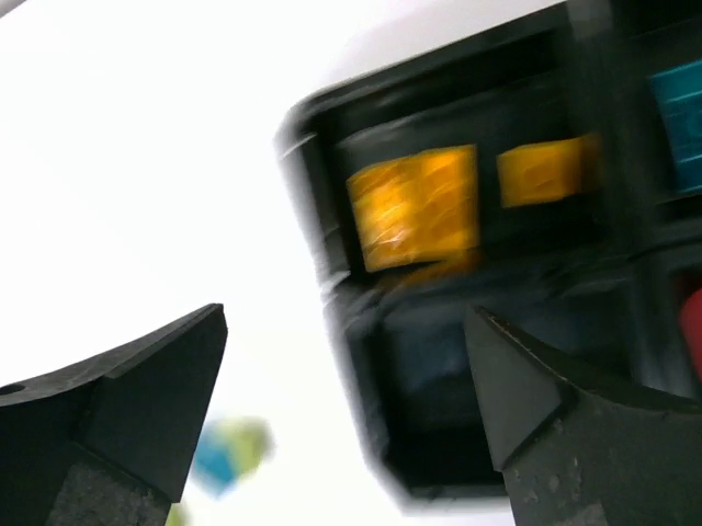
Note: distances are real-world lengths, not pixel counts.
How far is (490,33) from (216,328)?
18.2 cm

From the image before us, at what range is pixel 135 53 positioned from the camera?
1.192ft

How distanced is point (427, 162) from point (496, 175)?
46 mm

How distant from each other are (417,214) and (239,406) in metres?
0.24

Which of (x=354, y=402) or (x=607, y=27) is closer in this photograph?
(x=607, y=27)

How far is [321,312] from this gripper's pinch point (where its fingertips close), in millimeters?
195

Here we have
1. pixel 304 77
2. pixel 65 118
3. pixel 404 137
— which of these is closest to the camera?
pixel 404 137

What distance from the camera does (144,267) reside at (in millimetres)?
394

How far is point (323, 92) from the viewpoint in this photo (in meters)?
0.24

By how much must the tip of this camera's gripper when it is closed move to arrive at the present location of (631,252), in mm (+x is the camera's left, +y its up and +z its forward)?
(-131, 22, 48)

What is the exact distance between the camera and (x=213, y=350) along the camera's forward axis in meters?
0.14

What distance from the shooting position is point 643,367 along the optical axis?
8.08 inches

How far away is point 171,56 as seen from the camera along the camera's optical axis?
35.2 cm

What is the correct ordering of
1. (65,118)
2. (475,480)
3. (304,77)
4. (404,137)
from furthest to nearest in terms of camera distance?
(65,118)
(304,77)
(404,137)
(475,480)

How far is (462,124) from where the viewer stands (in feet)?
0.93

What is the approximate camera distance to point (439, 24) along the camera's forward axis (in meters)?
0.28

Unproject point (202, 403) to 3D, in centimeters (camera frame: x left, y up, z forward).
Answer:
(4.8, -4.3, 12.9)

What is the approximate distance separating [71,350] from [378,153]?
380mm

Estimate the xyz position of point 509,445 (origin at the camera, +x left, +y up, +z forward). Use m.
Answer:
(-0.037, -0.046, 0.106)

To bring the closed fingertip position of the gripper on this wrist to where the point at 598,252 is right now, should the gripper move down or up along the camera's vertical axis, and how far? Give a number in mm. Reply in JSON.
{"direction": "up", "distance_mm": 23}

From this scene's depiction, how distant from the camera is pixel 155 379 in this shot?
0.10 meters

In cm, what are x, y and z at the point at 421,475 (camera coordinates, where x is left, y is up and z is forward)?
(-3.8, -13.4, 26.7)

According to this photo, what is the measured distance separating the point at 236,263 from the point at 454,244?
18.5 centimetres

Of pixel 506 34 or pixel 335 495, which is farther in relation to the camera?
pixel 335 495

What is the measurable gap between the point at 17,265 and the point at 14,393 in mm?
485

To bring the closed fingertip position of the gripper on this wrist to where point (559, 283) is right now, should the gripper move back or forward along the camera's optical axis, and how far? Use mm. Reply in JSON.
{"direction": "forward", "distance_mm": 60}
